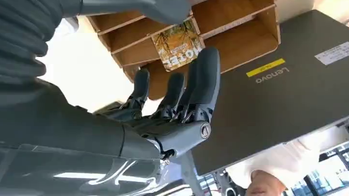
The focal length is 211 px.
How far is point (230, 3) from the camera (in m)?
0.27
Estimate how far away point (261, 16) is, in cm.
30.3
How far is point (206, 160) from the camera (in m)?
0.30
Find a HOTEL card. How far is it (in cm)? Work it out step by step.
Pixel: (179, 50)
Opposite edges: (158, 55), (199, 36)
Size in the image = √((199 - 158)² + (55 - 36)²) = 45 px
Physical size ≈ 5.7 cm
Depth = focal length × physical size / size in the image = 211 × 5.7 / 45 = 26.7 cm
